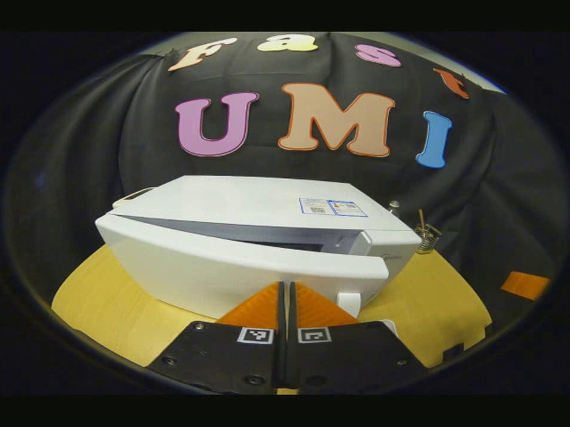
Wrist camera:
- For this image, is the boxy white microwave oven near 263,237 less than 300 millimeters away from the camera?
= yes
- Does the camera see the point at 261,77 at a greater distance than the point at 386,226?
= yes
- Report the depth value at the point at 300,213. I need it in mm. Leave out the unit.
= 217
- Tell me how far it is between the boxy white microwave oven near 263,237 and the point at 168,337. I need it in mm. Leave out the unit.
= 276
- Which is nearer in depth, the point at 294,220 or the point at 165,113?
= point at 294,220
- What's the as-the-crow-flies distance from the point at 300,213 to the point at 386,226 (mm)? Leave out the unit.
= 107
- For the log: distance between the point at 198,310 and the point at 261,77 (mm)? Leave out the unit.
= 679
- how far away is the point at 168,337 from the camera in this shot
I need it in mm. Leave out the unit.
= 206
